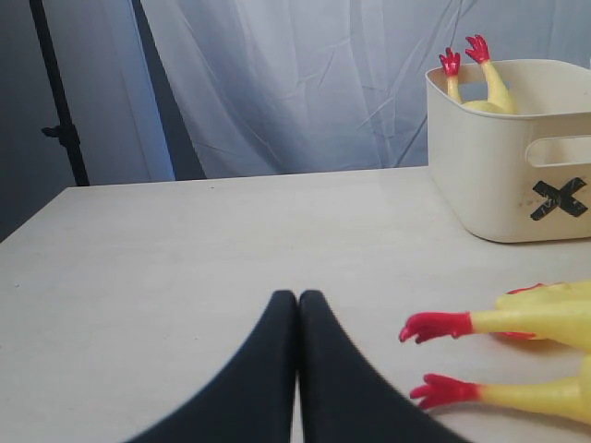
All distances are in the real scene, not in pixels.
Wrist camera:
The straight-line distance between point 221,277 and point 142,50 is 25.1 inches.
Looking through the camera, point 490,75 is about 22.7 inches away.
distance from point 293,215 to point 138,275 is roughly 8.2 inches
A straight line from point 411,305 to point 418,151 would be 19.6 inches long.
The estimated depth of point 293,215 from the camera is 23.9 inches.
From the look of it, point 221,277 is 19.6 inches from the camera.
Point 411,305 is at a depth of 16.9 inches.
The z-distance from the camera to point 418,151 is 34.2 inches.
